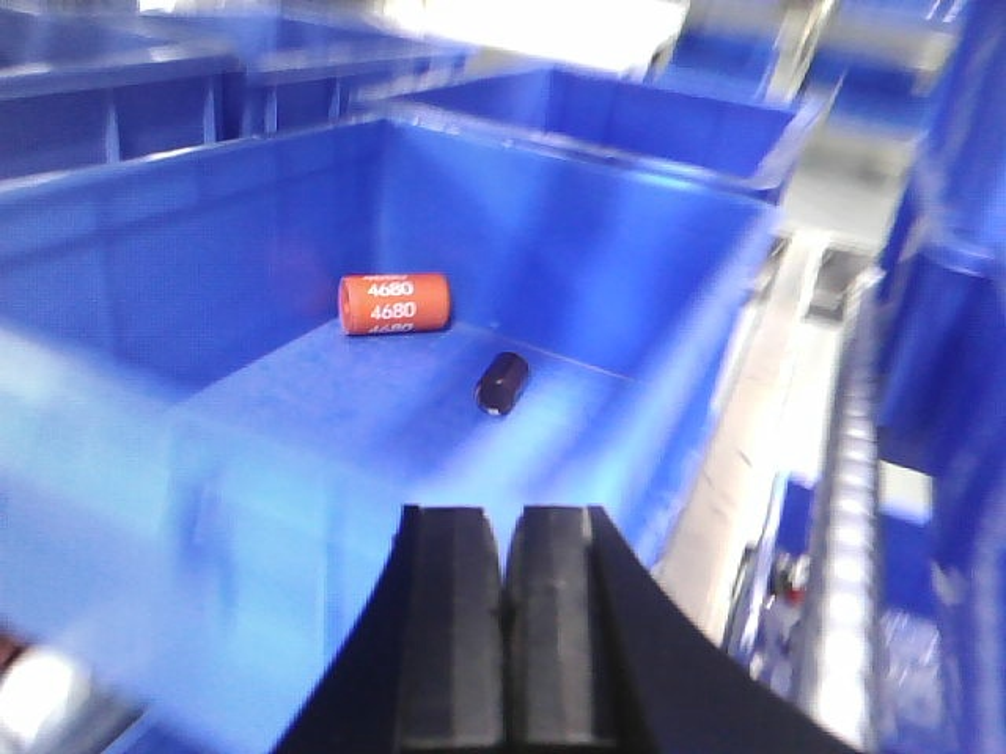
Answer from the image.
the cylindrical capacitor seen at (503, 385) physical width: 3.0 centimetres.
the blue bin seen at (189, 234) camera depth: 45.4 centimetres.
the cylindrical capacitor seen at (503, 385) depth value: 53.2 centimetres.
